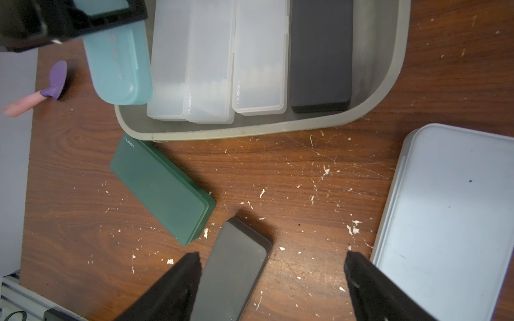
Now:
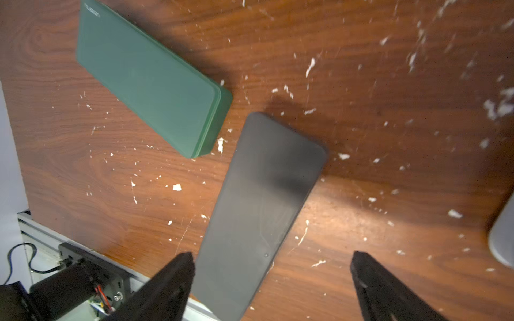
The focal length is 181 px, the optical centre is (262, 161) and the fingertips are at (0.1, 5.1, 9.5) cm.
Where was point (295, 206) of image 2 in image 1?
[252, 280]
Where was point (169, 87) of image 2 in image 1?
[175, 197]
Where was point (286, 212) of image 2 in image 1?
[244, 287]
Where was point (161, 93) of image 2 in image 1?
[168, 200]
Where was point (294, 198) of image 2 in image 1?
[249, 278]
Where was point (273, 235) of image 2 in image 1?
[236, 304]
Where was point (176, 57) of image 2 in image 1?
[182, 181]
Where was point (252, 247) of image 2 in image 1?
[222, 313]
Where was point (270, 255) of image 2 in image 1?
[234, 319]
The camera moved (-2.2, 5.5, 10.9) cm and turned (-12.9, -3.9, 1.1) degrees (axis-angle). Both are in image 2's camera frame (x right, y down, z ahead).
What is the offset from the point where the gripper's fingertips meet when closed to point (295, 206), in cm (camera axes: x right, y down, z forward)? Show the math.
Same point in image 1: (252, 280)
Lens distortion: small, but non-square pixels can throw off triangulation
Depth ≈ 13.8 cm
Right of the camera ≈ 2.5 cm
Down from the camera ≈ 3.2 cm
From the fingertips = (right, down, depth) - fingertips = (2.5, 3.2, 13.8) - (0.1, 5.1, 9.5) = (2.4, -1.9, 4.3) cm
Is that point where the fingertips would close? no
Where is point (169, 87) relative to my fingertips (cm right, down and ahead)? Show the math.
Same point in image 1: (175, 197)
Lens distortion: small, but non-square pixels can throw off triangulation
Depth ≈ 17.1 cm
Right of the camera ≈ -8.8 cm
Down from the camera ≈ -6.6 cm
From the fingertips = (right, down, depth) - fingertips = (-8.8, -6.6, 17.1) - (0.1, 5.1, 9.5) = (-8.9, -11.7, 7.6) cm
Is that point where the fingertips would close? no
